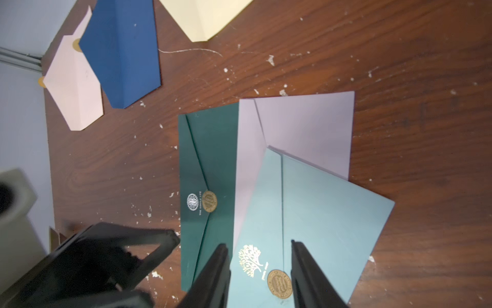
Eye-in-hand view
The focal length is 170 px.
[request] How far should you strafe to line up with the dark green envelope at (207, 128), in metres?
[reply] left 0.064 meters
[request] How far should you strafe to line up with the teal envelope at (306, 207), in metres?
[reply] right 0.050 meters
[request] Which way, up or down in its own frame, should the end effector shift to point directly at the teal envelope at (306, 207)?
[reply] down
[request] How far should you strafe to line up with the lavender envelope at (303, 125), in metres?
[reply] right 0.049 meters
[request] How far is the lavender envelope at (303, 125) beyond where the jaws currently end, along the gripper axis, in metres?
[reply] 0.103 meters
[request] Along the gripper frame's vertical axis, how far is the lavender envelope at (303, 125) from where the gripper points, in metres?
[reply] up 0.034 meters
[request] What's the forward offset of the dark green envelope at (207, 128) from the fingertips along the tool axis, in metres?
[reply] 0.162 meters
